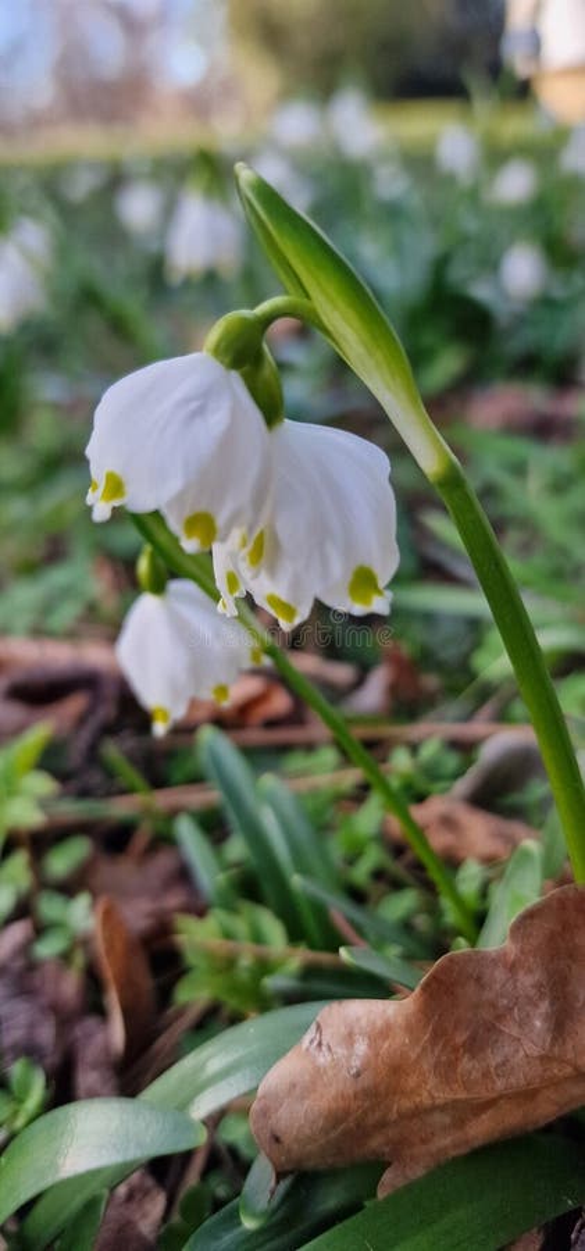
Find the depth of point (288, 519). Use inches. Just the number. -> 7.2
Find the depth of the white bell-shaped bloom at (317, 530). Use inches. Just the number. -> 7.3
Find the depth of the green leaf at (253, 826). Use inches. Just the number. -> 10.9
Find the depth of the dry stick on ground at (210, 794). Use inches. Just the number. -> 12.5
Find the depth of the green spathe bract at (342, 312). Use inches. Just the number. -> 7.1
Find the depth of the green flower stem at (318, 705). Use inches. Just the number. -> 8.6
